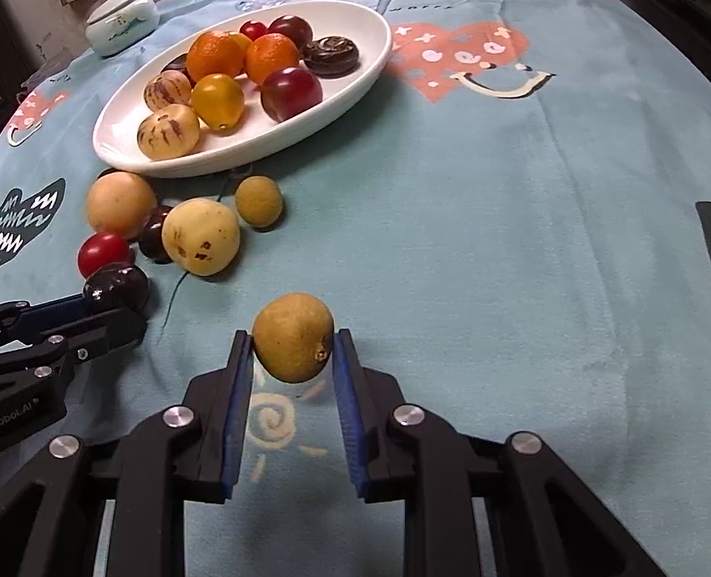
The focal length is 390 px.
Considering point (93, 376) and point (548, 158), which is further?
point (548, 158)

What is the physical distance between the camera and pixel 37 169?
30.5 centimetres

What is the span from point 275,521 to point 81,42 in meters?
1.763

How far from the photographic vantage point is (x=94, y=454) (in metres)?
0.064

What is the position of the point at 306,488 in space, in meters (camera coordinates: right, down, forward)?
(-0.015, 0.074, 0.129)

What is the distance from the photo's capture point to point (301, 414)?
14.7 cm

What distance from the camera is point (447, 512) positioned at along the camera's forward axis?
0.186ft

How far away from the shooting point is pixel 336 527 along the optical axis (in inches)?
4.70

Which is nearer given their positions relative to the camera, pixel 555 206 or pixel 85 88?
pixel 555 206

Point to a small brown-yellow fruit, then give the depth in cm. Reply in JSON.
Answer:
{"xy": [292, 336], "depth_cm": 11.3}

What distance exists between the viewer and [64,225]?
24.0cm

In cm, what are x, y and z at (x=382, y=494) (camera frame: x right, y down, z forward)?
(0.7, 4.1, 7.1)

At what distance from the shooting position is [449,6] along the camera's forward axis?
0.325m

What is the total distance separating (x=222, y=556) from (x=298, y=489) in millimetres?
40

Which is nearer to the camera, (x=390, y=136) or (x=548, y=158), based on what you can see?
(x=548, y=158)

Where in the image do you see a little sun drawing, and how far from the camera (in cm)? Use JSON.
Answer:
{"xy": [275, 420], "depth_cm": 14.6}

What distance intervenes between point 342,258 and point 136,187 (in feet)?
0.443

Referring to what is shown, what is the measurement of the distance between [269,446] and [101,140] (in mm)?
265

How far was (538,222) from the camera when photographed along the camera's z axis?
0.574ft
